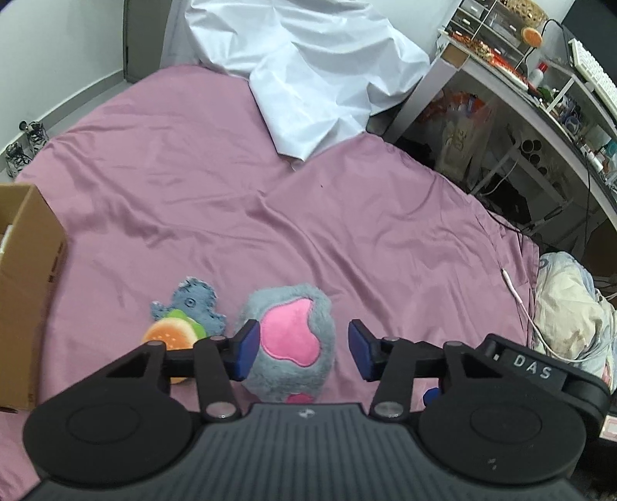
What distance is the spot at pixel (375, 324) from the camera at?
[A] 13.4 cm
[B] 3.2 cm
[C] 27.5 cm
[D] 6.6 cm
C
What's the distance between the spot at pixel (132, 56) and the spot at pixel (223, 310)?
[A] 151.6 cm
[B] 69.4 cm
A
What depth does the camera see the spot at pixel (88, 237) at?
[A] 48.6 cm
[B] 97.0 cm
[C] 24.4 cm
C
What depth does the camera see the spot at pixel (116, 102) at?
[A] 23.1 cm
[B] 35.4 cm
B
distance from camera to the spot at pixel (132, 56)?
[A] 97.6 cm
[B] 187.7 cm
A
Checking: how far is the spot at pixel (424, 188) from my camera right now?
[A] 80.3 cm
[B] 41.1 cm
B
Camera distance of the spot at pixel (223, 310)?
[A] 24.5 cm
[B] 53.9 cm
A
